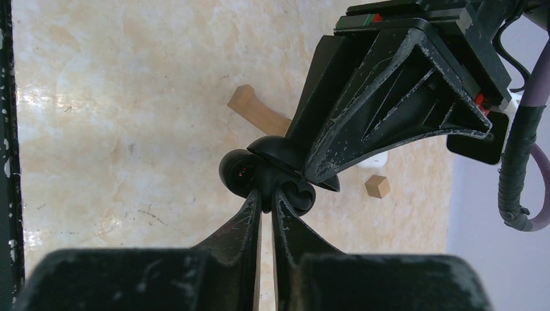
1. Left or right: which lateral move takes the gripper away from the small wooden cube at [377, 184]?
left
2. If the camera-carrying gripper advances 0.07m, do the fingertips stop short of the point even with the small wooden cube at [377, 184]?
yep
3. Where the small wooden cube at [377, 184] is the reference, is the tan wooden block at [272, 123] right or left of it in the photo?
left
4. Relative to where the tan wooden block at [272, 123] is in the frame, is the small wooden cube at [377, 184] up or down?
down
